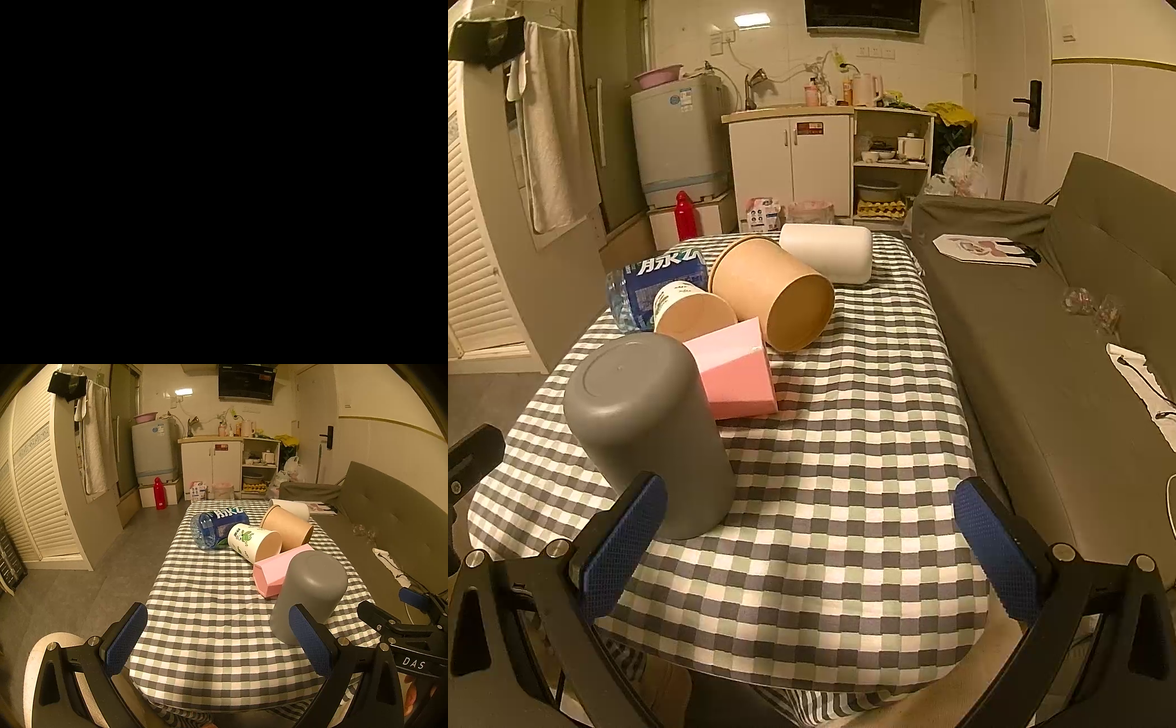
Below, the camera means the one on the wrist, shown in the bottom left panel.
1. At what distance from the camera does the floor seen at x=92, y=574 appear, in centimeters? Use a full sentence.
From the lens, the floor seen at x=92, y=574 is about 99.8 cm away.
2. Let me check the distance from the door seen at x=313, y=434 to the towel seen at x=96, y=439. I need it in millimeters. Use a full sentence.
Going straight from the door seen at x=313, y=434 to the towel seen at x=96, y=439 covers 2114 mm.
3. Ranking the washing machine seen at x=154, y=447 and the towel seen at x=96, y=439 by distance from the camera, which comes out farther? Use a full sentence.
Of the washing machine seen at x=154, y=447 and the towel seen at x=96, y=439, the camera is farther from the washing machine.
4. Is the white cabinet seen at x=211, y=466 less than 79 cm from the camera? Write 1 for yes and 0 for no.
0
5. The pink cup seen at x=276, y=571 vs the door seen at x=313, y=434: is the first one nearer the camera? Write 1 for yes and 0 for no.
1
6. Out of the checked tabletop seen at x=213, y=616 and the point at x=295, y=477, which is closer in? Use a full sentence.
Between the checked tabletop seen at x=213, y=616 and the point at x=295, y=477, the one closer to the camera is the checked tabletop seen at x=213, y=616.
